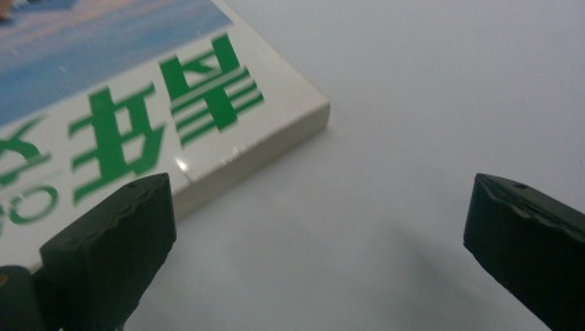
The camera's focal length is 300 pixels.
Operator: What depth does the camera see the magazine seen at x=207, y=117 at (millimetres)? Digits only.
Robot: 123
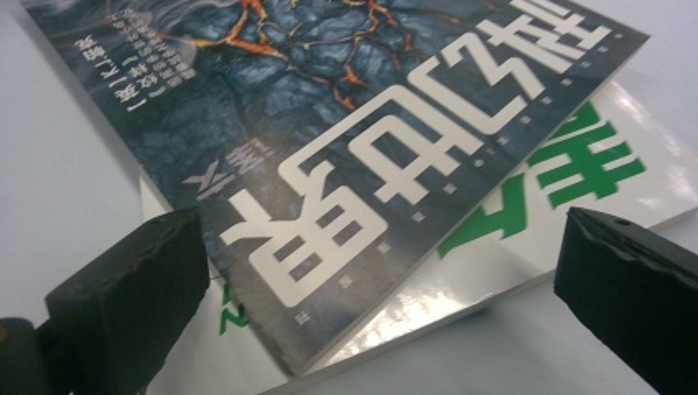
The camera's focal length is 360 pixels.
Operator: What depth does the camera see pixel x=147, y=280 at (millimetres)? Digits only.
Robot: 64
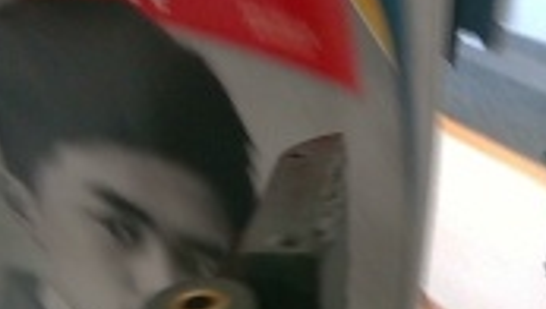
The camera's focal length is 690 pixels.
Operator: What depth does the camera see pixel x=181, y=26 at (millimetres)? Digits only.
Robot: 175
